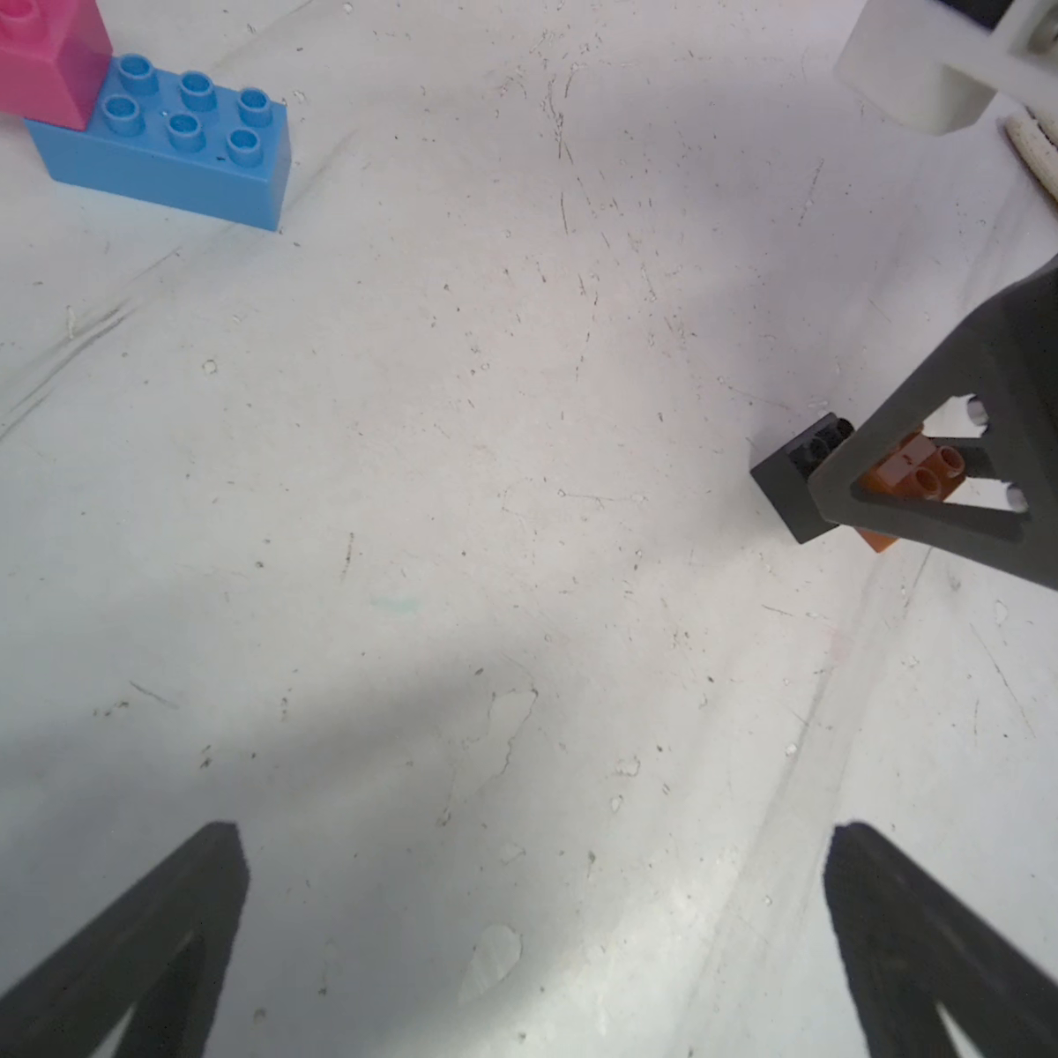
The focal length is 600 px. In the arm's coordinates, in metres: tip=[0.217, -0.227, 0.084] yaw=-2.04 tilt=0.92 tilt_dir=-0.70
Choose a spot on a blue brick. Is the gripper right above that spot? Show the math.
Blue brick: pixel (172, 137)
Where the gripper would land: (469, 838)
Gap right in the image ~ -0.098 m
Gap up in the image ~ 0.171 m
Image right, in the arm's axes = (cos(yaw), sin(yaw)) = (cos(-2.04), sin(-2.04)) = (-0.452, -0.892)
Image up, in the arm's axes = (-sin(yaw), cos(yaw)) = (0.892, -0.452)
Move = gap right * image right + gap up * image up = -0.098 * (-0.452, -0.892) + 0.171 * (0.892, -0.452) = (0.197, 0.010) m
Target = tip + move = (0.217, -0.227) + (0.197, 0.010) = (0.414, -0.217) m
Length of the move = sqrt(0.197**2 + 0.010**2) = 0.197 m
Lined up (within 0.02 m)? 0.197 >= 0.02, so no
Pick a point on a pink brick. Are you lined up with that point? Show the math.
Pink brick: pixel (31, 68)
Where the gripper would land: (469, 838)
Gap right in the image ~ -0.126 m
Gap up in the image ~ 0.167 m
Image right, in the arm's axes = (cos(yaw), sin(yaw)) = (cos(-2.04), sin(-2.04)) = (-0.452, -0.892)
Image up, in the arm's axes = (-sin(yaw), cos(yaw)) = (0.892, -0.452)
Move = gap right * image right + gap up * image up = -0.126 * (-0.452, -0.892) + 0.167 * (0.892, -0.452) = (0.206, 0.037) m
Target = tip + move = (0.217, -0.227) + (0.206, 0.037) = (0.423, -0.190) m
Length of the move = sqrt(0.206**2 + 0.037**2) = 0.209 m
Lined up (within 0.02 m)? 0.209 >= 0.02, so no
